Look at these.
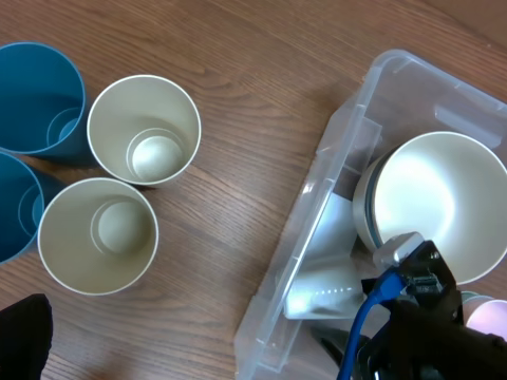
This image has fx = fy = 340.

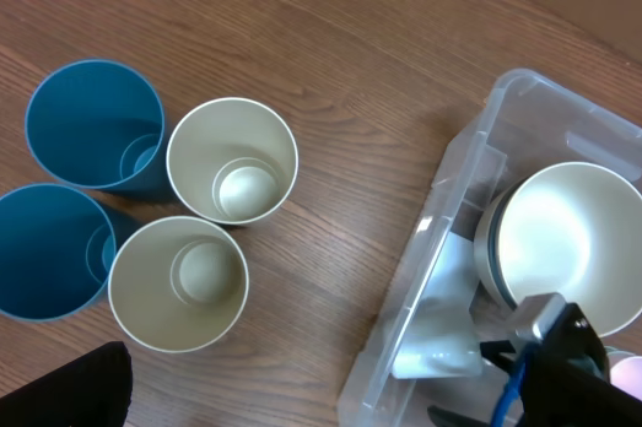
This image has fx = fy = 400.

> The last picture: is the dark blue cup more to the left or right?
left
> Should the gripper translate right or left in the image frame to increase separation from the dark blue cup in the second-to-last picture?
right
